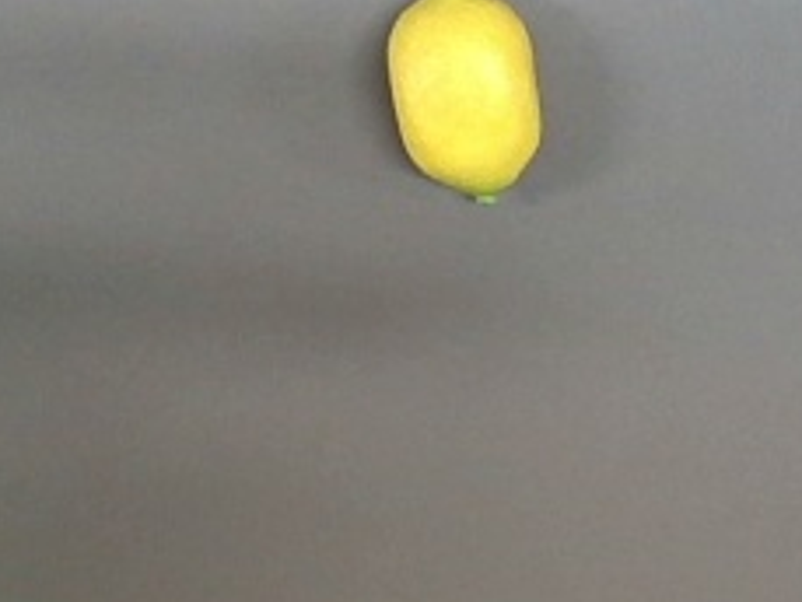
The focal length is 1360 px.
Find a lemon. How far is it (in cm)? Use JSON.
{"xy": [464, 78], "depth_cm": 52.7}
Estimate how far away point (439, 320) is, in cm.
60.8
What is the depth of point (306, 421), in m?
0.62
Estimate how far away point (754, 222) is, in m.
0.59
